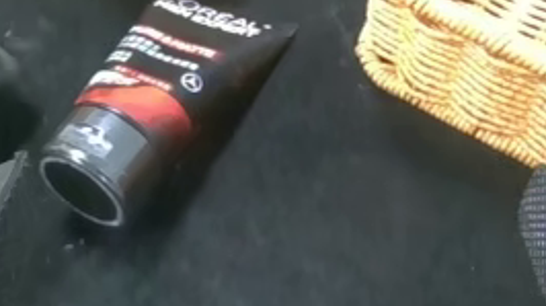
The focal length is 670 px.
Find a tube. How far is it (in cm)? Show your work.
Position in the image: (177, 83)
Edges: (108, 55), (200, 131)
Size in the image = sqrt((200 - 108)**2 + (131 - 55)**2) = 119 px
Actual size ~ 5.3 cm
Depth = focal length * actual size / size in the image = 670 * 5.3 / 119 = 29.8 cm
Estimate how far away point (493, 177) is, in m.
0.281
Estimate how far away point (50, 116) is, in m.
0.325
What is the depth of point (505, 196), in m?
0.277
